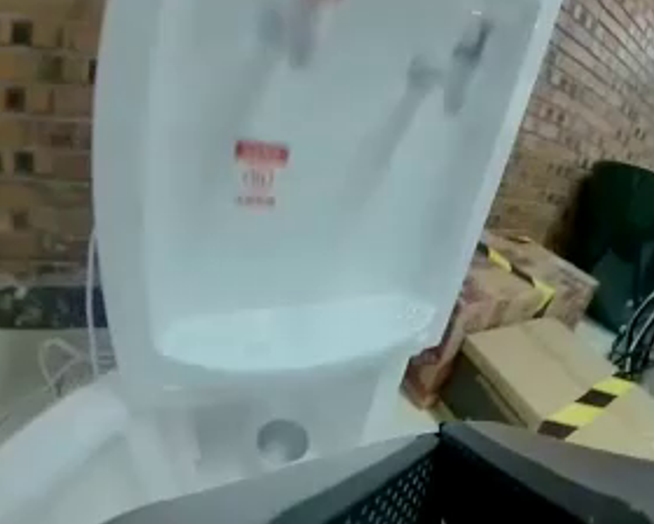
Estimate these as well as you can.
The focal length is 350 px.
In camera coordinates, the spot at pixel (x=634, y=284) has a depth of ninety-nine centimetres.
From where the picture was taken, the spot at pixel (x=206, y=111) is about eighteen centimetres away.
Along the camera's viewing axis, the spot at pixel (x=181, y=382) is twenty-four centimetres out.
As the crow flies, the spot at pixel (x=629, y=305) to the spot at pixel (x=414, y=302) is one hundred twenty-eight centimetres.
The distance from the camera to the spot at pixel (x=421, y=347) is thirty-five centimetres.
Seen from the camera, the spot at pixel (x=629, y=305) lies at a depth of one hundred two centimetres.
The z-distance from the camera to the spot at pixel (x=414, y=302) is thirty-two centimetres.
